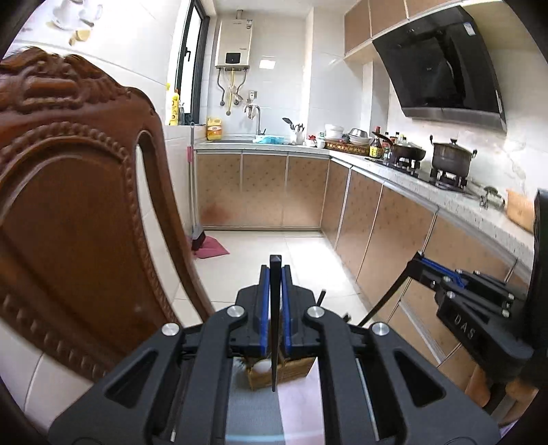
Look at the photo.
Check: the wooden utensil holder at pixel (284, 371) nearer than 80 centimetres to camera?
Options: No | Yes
Yes
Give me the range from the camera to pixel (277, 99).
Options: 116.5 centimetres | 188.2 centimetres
188.2 centimetres
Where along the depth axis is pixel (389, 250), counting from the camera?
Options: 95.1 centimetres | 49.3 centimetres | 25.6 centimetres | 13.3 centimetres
95.1 centimetres
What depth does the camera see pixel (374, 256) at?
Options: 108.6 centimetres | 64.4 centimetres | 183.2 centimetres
108.6 centimetres
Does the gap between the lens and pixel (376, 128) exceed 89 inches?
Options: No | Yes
No
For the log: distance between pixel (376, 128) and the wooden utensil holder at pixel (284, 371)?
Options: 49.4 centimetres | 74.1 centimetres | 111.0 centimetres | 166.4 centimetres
166.4 centimetres
